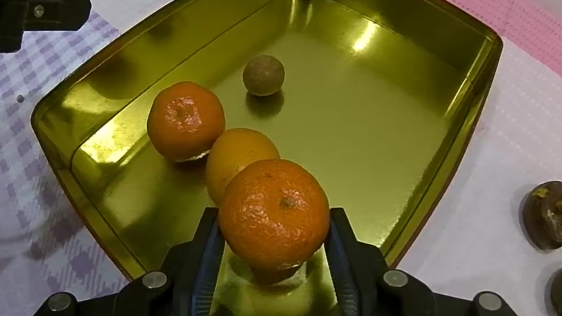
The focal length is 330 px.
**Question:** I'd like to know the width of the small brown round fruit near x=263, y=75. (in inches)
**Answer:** Maybe 1.0 in.

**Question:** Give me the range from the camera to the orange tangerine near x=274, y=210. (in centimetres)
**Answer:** Its depth is about 10.1 cm.

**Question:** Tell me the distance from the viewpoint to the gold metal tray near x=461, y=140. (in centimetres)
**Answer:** Roughly 13.3 cm.

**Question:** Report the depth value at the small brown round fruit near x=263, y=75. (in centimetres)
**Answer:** Approximately 18.8 cm.

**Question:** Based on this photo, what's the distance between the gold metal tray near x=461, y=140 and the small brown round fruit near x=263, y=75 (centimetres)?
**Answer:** That's roughly 11.4 cm.

